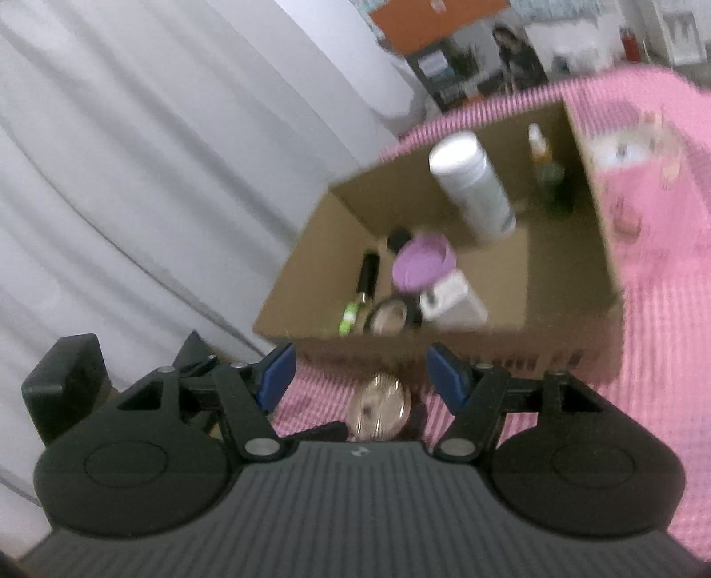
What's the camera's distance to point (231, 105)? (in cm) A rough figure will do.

Point (231, 105) sits about 115 cm away.

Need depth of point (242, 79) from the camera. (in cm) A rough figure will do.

Point (242, 79) sits about 117 cm away.

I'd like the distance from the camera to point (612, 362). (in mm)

That's 170 mm.

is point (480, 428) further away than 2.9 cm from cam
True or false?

True

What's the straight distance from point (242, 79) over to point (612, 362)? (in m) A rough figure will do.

Estimated: 1.51 m.

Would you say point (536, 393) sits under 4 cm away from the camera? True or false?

False

